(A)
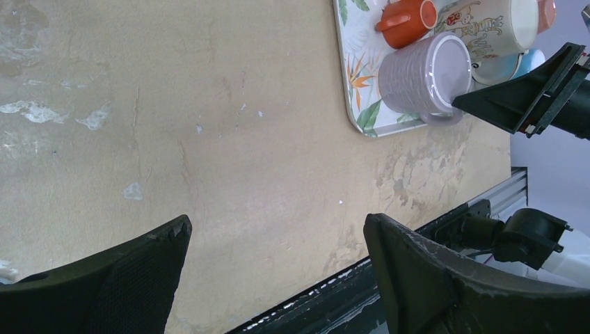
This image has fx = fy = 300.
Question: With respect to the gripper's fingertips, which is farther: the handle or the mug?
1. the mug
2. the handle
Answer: 2.

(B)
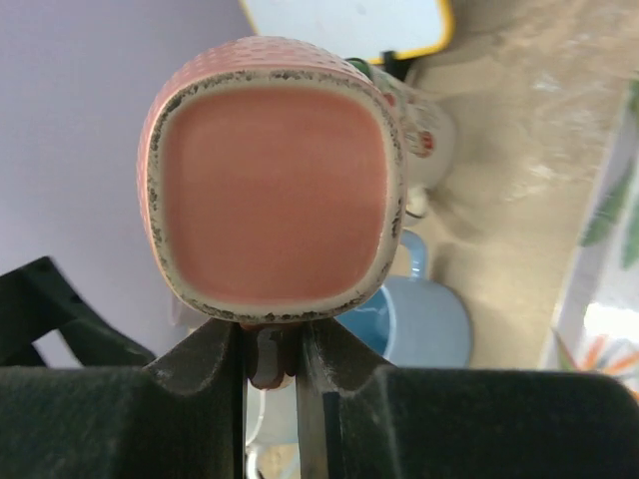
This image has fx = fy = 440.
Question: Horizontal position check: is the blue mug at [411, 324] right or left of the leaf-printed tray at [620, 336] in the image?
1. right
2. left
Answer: 2.

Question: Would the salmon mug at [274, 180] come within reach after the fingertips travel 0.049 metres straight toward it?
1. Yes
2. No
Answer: 2.

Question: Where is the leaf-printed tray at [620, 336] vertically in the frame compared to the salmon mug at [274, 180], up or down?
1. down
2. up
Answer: 1.

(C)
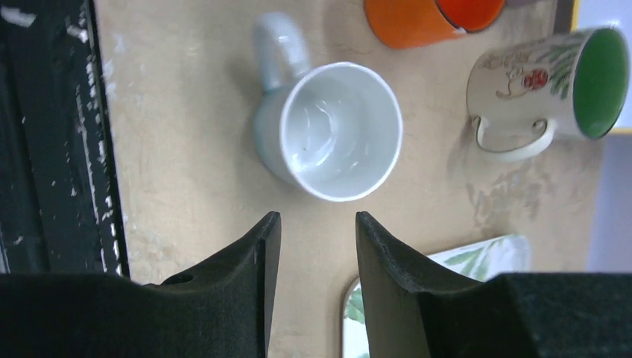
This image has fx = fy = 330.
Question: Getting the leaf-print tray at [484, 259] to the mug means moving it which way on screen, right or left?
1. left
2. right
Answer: 1.

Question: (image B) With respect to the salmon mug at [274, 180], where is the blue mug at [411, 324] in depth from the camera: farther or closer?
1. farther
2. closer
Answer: 1.

